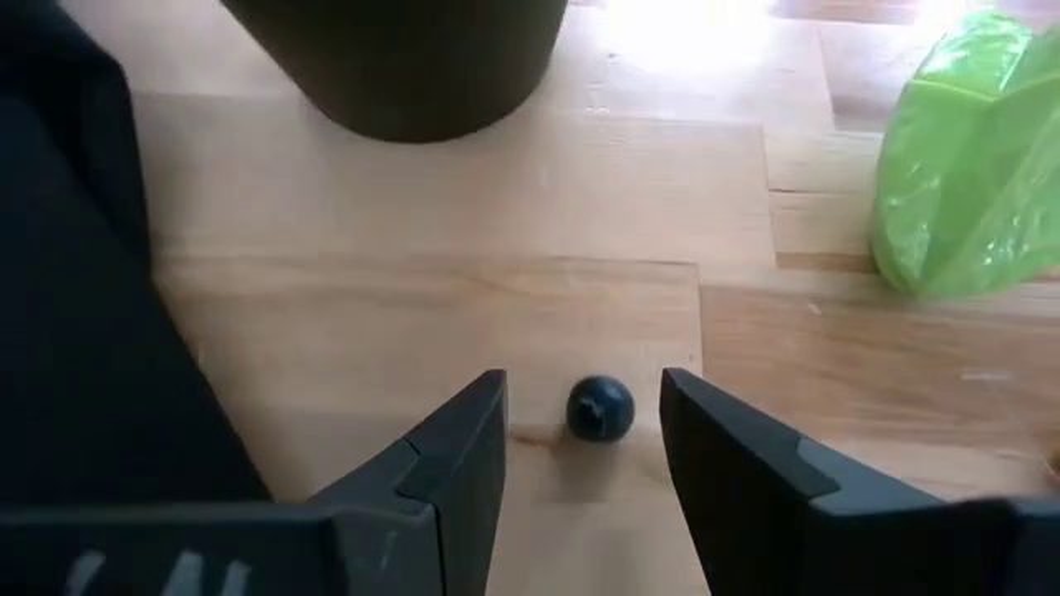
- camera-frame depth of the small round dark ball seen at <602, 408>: 12 cm
